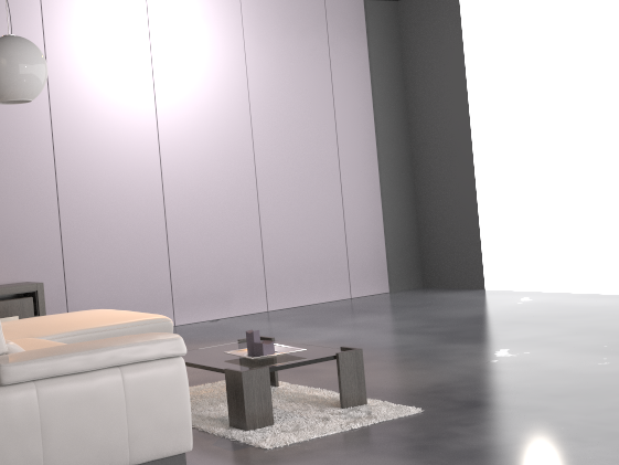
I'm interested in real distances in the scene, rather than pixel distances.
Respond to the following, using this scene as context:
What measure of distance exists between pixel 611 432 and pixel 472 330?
3013 millimetres

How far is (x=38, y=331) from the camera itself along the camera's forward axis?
548 cm

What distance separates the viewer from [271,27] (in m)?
9.33

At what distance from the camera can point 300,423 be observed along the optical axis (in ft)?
14.8

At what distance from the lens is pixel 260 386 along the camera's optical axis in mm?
4468

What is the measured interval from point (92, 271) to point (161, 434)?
4.55 m

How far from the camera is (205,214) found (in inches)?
348

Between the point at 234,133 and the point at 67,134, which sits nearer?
the point at 67,134

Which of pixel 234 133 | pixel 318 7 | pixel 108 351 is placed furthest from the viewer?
pixel 318 7

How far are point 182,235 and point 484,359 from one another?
3.61 m

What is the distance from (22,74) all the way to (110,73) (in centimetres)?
439

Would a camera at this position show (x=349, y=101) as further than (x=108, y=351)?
Yes

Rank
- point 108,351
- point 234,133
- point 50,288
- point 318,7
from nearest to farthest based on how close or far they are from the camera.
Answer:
1. point 108,351
2. point 50,288
3. point 234,133
4. point 318,7

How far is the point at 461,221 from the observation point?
9879 millimetres

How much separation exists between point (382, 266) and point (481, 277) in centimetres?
99

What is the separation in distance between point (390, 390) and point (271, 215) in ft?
14.0

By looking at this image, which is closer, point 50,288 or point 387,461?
point 387,461

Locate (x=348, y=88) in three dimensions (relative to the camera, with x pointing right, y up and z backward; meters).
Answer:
(0.38, 1.44, -9.86)

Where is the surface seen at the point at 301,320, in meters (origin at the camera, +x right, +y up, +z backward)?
(-0.07, -0.75, -8.36)

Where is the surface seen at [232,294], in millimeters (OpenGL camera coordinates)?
(-713, -568, -9001)

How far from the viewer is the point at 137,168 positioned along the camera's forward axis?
8.44 metres

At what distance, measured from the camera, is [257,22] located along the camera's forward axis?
923cm

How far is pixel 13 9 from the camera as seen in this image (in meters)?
7.80
